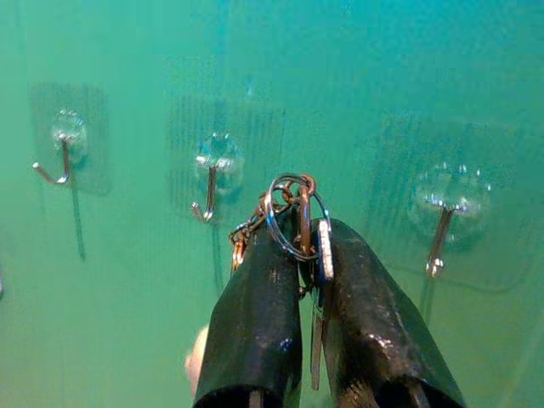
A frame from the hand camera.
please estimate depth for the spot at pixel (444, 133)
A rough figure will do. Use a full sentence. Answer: The picture puts the spot at pixel (444, 133) at a depth of 122 mm.
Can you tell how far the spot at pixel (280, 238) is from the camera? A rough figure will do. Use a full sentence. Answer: The spot at pixel (280, 238) lies at roughly 82 mm from the camera.
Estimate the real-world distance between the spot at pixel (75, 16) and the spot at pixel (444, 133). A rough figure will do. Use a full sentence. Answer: The spot at pixel (444, 133) lies at a distance from the spot at pixel (75, 16) of about 180 mm.
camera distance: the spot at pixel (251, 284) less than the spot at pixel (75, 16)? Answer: Yes.
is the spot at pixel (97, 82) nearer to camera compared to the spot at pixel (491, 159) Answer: No.
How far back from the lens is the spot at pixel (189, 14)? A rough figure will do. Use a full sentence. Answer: Relative to the camera, the spot at pixel (189, 14) sits at a depth of 149 mm.
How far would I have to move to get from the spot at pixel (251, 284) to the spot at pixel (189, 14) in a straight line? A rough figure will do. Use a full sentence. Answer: The distance of the spot at pixel (251, 284) from the spot at pixel (189, 14) is about 131 mm.
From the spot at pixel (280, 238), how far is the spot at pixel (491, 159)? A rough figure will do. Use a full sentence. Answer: distance from the spot at pixel (280, 238) to the spot at pixel (491, 159) is roughly 85 mm
